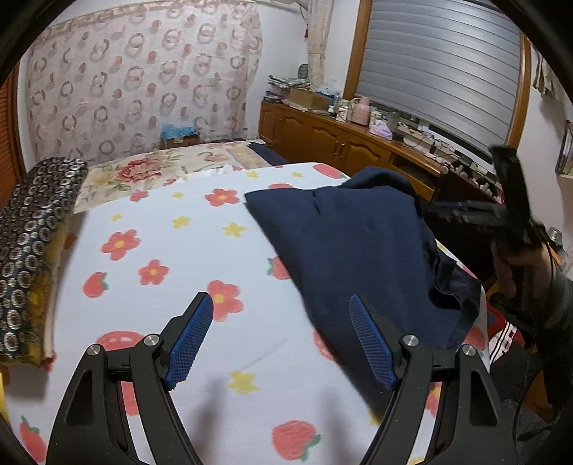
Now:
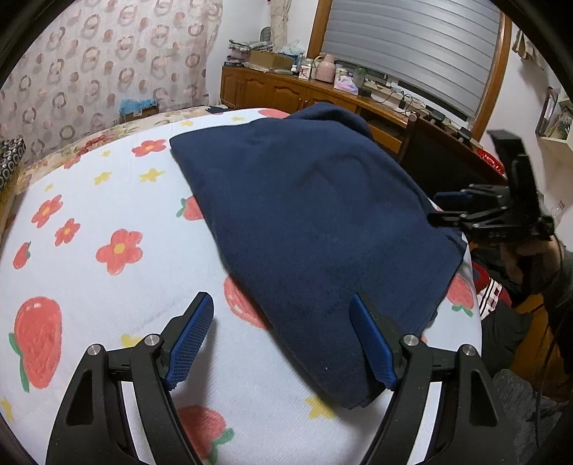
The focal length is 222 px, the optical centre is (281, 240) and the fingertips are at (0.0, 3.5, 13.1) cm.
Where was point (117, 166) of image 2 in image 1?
[193, 212]
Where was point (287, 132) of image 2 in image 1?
[349, 198]
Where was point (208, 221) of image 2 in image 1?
[297, 282]
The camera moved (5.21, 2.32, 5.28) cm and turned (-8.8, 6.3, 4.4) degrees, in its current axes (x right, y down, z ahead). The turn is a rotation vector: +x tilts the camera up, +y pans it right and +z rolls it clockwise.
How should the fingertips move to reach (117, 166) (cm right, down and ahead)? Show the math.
Match in image 1: (193, 212)
Lens distortion: too large to triangulate
Estimated depth ~ 21.5 cm
Right of the camera ~ -20.9 cm
Down from the camera ~ -9.4 cm
From the fingertips = (right, down, depth) - fingertips = (-20.9, -9.4, 21.5) - (0.0, 3.5, 13.1) = (-20.9, -12.9, 8.4) cm
Between the fingers? no
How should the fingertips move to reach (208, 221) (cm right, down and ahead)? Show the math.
Match in image 1: (297, 282)
Lens distortion: small
Corrected for the turn = (297, 282) rotated by (8.8, -6.3, -4.4) degrees = (274, 247)
Shift in x = 274 - 208 = 66 px
Pixels from centre = 274 - 281 = -7 px
Depth = (focal length * move right - pixels from centre * move ahead) / shift = (222 * 5.21 - (-7) * 5.28) / 66 = (1156.62 - (-36.96)) / 66 = 1193.58 / 66 = 18.1 cm
Right of the camera ~ -6.1 cm
Down from the camera ~ -1.7 cm
From the fingertips = (right, down, depth) - fingertips = (-6.1, -1.7, 18.1) - (0.0, 3.5, 13.1) = (-6.1, -5.2, 5.0) cm
Between the fingers? no
